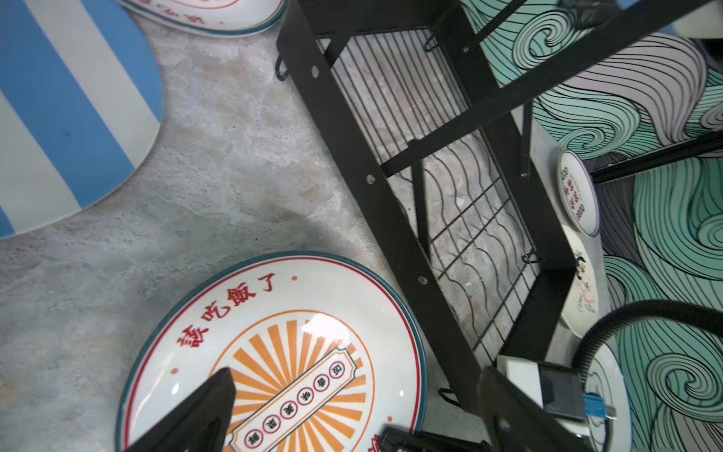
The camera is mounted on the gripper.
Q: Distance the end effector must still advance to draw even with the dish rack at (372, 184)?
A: Something like 15.1 centimeters.
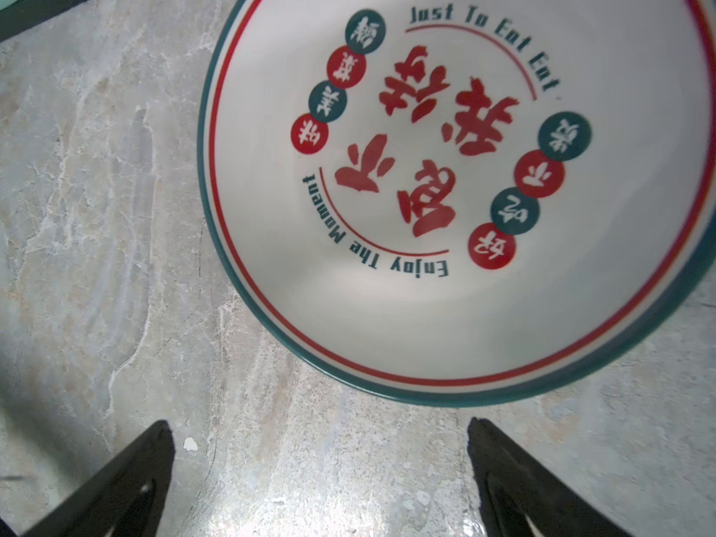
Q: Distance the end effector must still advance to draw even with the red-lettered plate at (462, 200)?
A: Something like 6.8 centimeters.
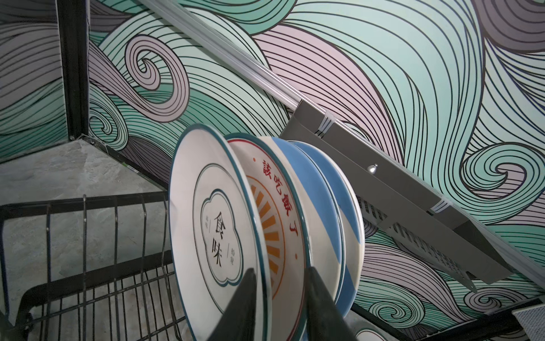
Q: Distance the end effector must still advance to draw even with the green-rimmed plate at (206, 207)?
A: Something like 9.0 centimeters.
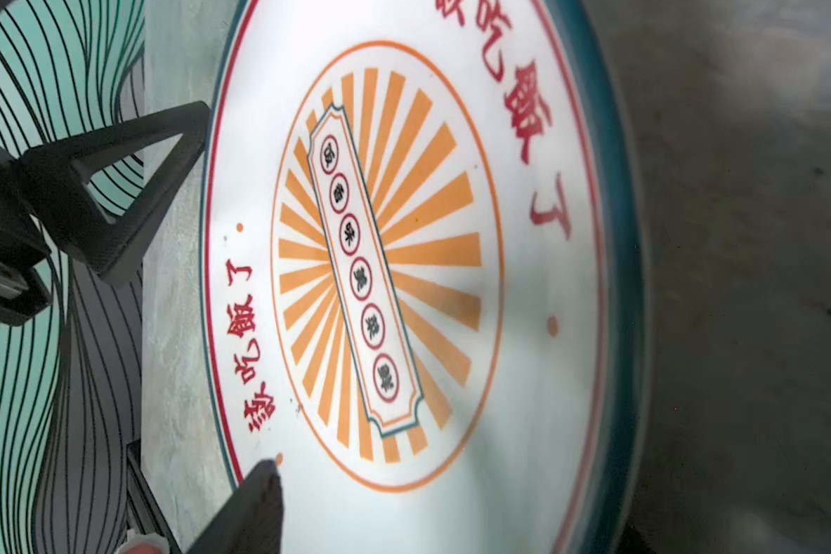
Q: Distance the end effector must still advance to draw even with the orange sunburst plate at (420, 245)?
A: Something like 4.4 centimeters.
